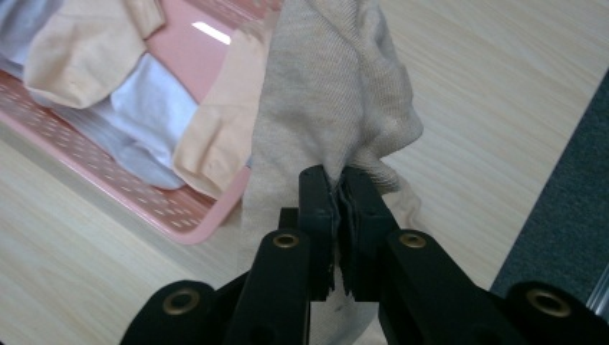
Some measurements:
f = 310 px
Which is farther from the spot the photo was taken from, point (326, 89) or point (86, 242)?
point (86, 242)
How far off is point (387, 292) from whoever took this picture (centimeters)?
7.4 cm
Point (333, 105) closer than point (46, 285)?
yes
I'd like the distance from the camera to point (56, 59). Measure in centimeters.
27.9 cm
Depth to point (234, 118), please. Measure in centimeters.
28.6 cm
